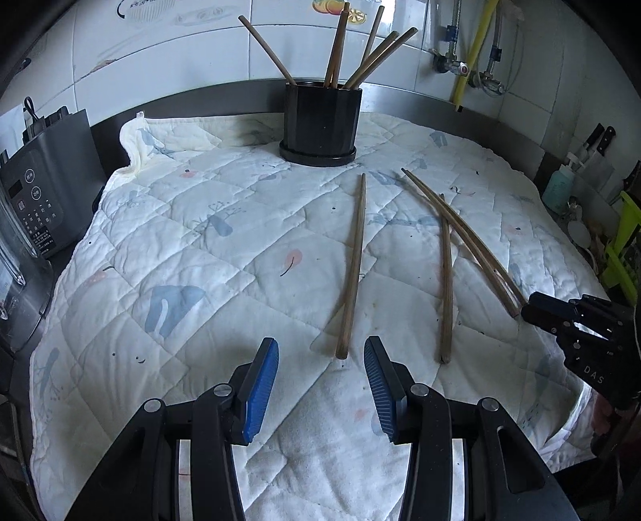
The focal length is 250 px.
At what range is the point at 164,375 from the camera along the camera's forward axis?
0.119 meters

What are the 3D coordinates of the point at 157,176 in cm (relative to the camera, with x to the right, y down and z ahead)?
(-23.6, -14.7, 27.6)

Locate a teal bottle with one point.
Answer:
(559, 188)

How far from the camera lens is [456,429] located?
61mm

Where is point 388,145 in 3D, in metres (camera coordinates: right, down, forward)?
(0.125, -0.245, 0.395)

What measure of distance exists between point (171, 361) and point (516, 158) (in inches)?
31.04

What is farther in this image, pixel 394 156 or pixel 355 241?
pixel 394 156

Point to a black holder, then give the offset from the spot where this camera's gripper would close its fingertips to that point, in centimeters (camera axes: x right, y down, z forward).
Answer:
[320,120], offset (0.0, -23.2, 13.2)

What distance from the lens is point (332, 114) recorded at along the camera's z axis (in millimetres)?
257

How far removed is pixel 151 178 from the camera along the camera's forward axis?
27.4 centimetres

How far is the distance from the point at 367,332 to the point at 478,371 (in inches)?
3.35

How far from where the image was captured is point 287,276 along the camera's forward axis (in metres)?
0.177

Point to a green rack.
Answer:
(625, 240)

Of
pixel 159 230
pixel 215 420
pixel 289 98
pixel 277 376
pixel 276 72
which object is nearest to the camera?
pixel 215 420

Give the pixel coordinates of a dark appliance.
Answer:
(36, 200)

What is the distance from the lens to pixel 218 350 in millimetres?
136

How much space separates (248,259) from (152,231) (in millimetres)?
117

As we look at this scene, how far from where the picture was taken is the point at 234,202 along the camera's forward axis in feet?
0.772

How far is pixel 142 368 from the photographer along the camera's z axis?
0.118 meters

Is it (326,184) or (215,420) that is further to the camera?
(326,184)

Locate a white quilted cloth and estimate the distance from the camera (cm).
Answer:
(192,248), 18.8 cm

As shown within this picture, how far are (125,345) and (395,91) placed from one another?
1.778 ft
